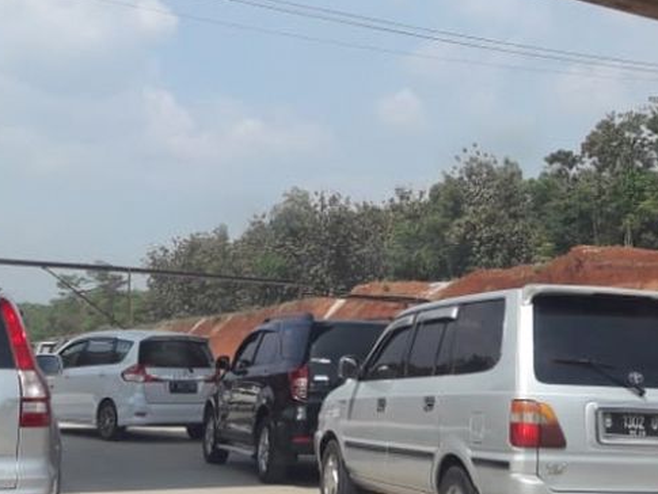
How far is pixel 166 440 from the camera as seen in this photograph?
868 inches

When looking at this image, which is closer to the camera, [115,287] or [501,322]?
[501,322]

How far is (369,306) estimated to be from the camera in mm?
46206

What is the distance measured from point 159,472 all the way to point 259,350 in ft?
6.02

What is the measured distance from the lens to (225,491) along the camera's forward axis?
13.9 meters

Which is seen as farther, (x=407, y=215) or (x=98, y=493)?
(x=407, y=215)

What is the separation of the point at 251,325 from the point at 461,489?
40632 millimetres

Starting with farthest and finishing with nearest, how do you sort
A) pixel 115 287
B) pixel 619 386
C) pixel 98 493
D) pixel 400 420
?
pixel 115 287 → pixel 98 493 → pixel 400 420 → pixel 619 386

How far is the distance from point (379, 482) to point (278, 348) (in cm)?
420

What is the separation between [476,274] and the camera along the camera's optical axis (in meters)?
40.5

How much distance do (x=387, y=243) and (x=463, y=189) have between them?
4561mm

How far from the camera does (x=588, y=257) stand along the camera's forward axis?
34.2 meters

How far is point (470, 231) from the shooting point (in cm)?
4999

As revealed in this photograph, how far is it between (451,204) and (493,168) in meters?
2.17

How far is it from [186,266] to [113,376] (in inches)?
1764

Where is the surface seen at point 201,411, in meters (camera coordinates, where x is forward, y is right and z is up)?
(20.72, -1.88, -2.44)

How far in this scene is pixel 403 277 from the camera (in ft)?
177

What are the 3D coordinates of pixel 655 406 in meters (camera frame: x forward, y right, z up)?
(8.70, 2.09, -1.02)

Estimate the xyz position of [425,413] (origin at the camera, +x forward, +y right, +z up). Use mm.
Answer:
(9912, 696, -1195)

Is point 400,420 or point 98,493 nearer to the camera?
point 400,420

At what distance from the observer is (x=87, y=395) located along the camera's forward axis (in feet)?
71.4

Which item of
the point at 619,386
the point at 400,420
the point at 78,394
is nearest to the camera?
the point at 619,386

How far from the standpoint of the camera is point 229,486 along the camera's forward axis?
14420mm
